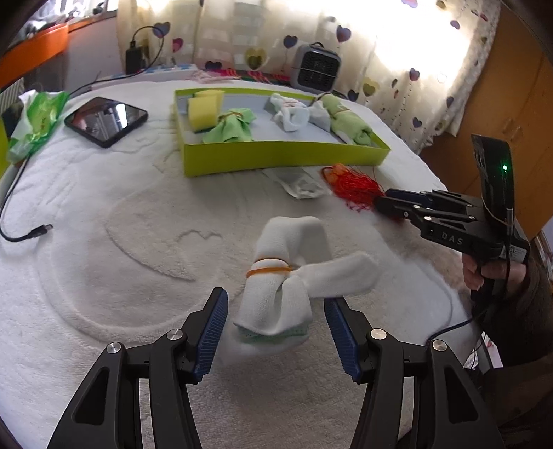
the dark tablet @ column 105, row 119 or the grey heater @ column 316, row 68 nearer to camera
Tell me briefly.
Closer: the dark tablet
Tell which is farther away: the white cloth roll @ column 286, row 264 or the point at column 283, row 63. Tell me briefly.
The point at column 283, row 63, I'd say.
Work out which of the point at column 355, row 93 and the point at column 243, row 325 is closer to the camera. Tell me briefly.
That's the point at column 243, row 325.
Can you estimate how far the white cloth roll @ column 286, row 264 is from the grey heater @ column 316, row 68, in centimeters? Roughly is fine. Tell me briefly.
I'd say 52 cm.
